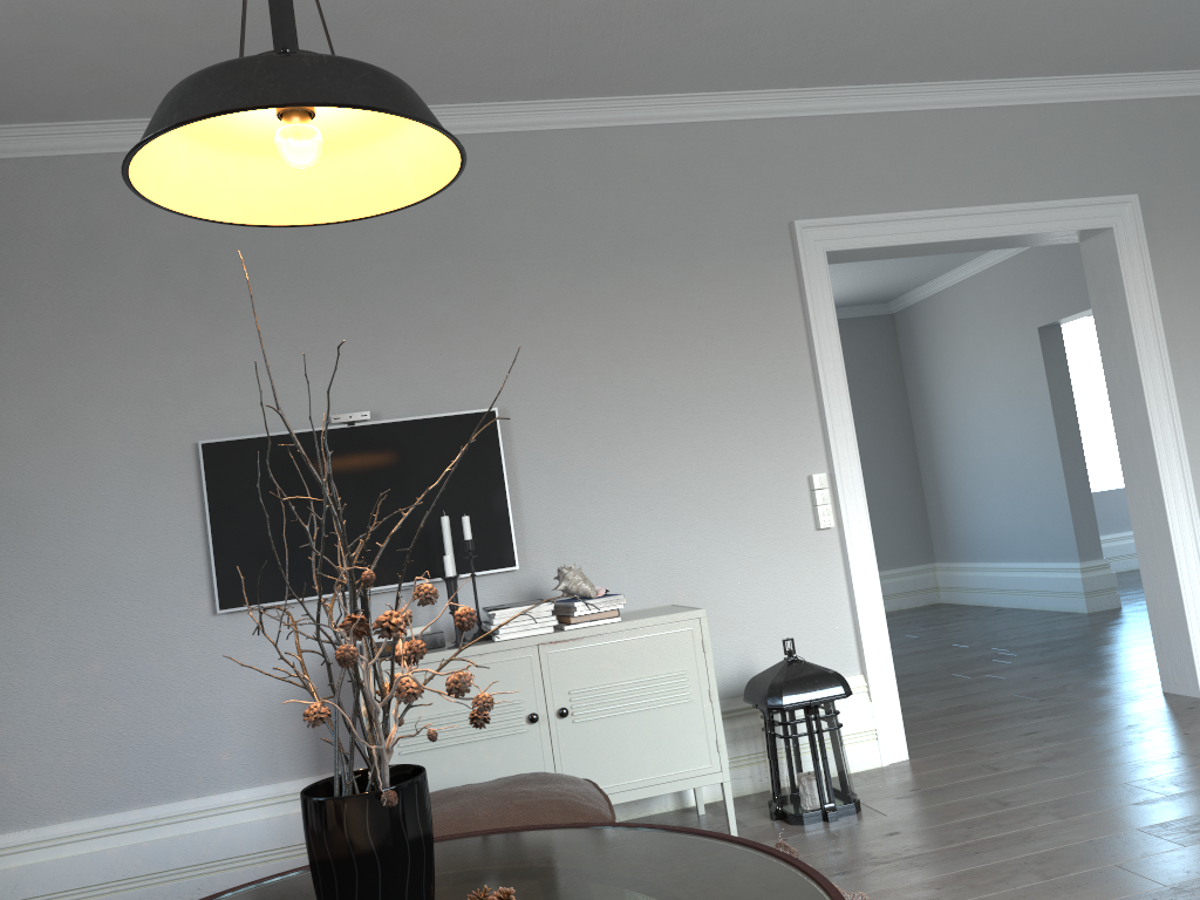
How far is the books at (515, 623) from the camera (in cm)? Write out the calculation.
Edges: (485, 624), (555, 624)
Physical size ≈ 23.8 cm
Apparent size = 555 - 485 = 70 px
Focal length ≈ 1040 px
Distance from the camera = focal length * physical size / apparent size = 1040 * 23.8 / 70 = 353.6 cm
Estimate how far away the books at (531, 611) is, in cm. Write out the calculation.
Edges: (489, 615), (553, 608)
Physical size ≈ 21.9 cm
Apparent size = sqrt((553 - 489)^2 + (615 - 608)^2) = 64 px
Distance from the camera = focal length * physical size / apparent size = 1040 * 21.9 / 64 = 355.9 cm
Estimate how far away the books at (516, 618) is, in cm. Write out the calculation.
Edges: (488, 618), (553, 616)
Physical size ≈ 21.7 cm
Apparent size = sqrt((553 - 488)^2 + (618 - 616)^2) = 65 px
Distance from the camera = focal length * physical size / apparent size = 1040 * 21.7 / 65 = 347.2 cm
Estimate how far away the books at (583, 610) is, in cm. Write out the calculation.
Edges: (553, 610), (622, 607)
Physical size ≈ 23.6 cm
Apparent size = sqrt((622 - 553)^2 + (610 - 607)^2) = 69 px
Distance from the camera = focal length * physical size / apparent size = 1040 * 23.6 / 69 = 355.7 cm
